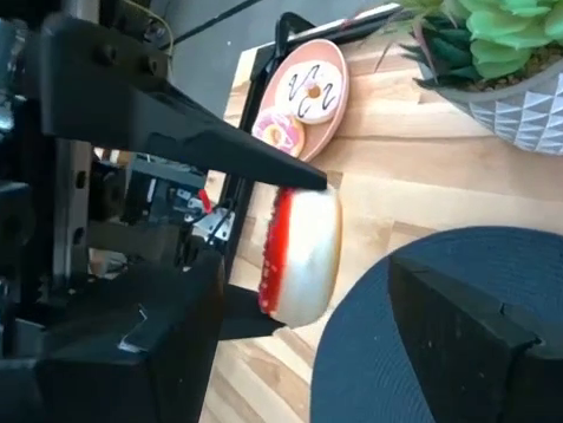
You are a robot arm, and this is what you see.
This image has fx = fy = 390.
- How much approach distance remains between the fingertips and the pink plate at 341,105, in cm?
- 41.7 centimeters
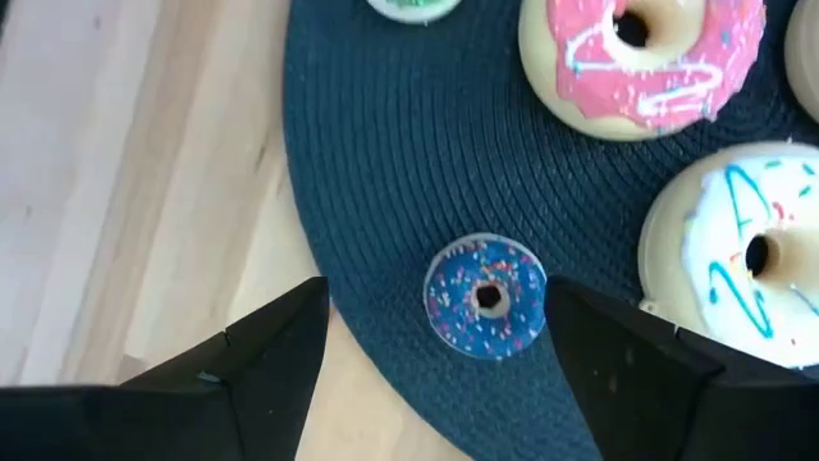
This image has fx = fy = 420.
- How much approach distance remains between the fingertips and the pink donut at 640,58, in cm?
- 6.3 centimeters
